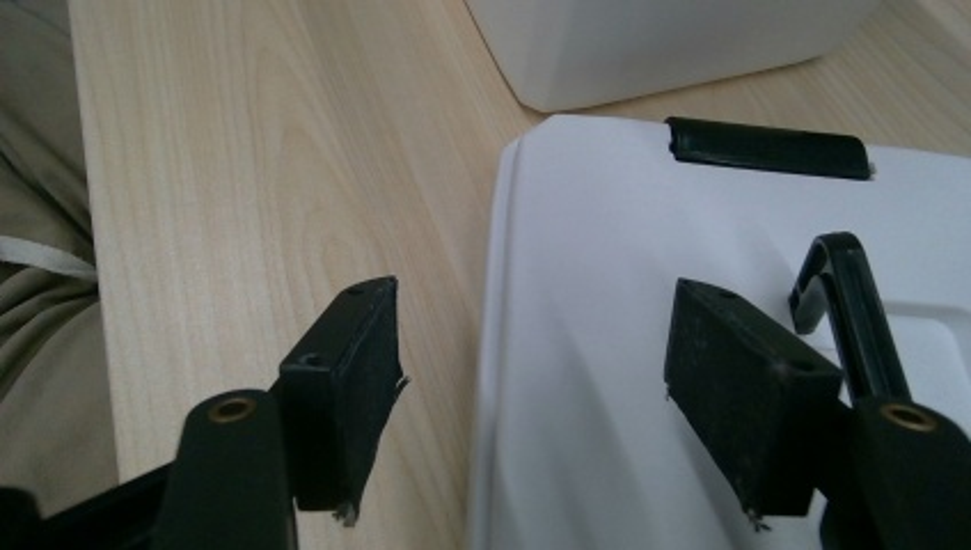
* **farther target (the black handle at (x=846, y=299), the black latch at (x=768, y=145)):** black latch
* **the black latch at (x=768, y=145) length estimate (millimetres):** 66
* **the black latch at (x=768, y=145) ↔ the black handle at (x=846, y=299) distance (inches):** 3.2
